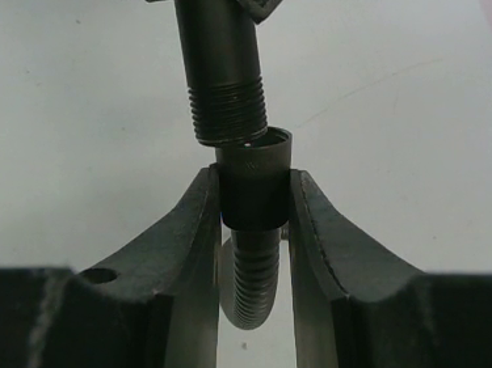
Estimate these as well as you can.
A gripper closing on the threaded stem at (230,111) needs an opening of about 0.020 m.
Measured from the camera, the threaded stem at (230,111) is 0.136 m away.
